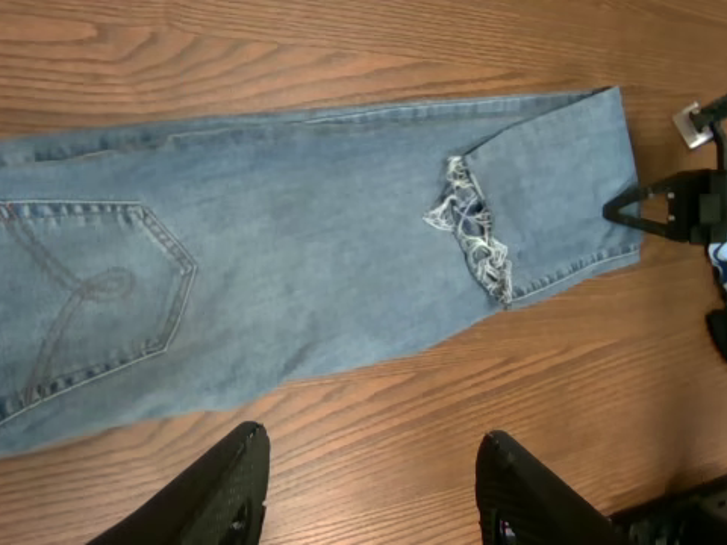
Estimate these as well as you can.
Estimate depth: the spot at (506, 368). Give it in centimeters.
49.2
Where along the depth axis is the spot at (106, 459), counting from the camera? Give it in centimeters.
36.7
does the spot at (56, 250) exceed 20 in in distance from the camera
no
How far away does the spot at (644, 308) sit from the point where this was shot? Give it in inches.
22.0
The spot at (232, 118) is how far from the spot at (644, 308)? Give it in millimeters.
489
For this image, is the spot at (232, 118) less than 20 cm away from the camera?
no
